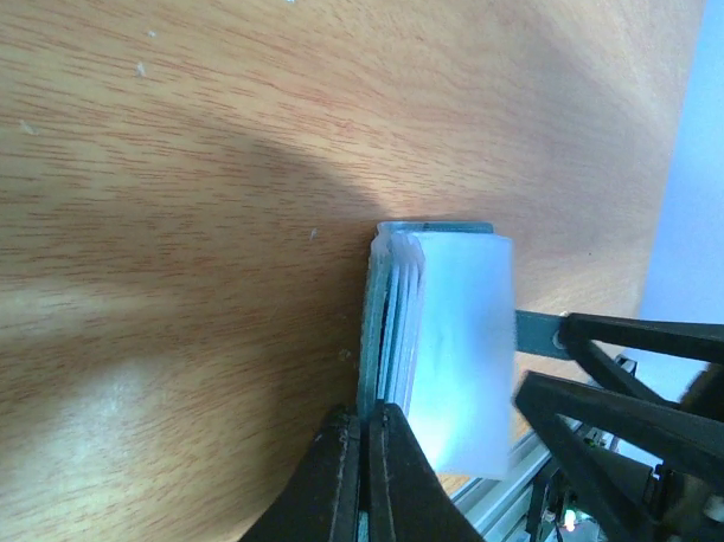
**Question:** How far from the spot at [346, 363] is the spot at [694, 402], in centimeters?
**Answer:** approximately 15.0 centimeters

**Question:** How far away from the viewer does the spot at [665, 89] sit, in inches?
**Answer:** approximately 18.9 inches

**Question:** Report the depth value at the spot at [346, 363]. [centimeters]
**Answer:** approximately 15.8 centimeters

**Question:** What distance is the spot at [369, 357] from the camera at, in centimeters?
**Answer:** approximately 11.5 centimeters

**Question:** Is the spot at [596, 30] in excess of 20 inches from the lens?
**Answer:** no

